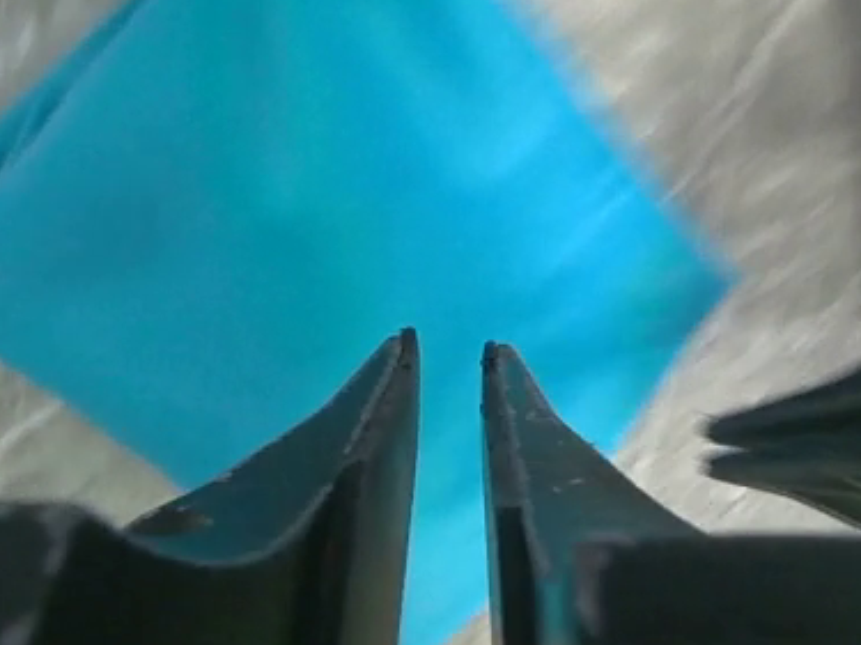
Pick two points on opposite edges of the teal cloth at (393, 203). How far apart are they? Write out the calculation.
Real size ≈ 17.9 cm
Edges: (138, 452), (553, 49)
Apparent size = sqrt((553 - 138)^2 + (452 - 49)^2) = 578 px
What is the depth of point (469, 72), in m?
0.275
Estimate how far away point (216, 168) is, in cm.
22.6
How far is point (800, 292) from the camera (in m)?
0.486
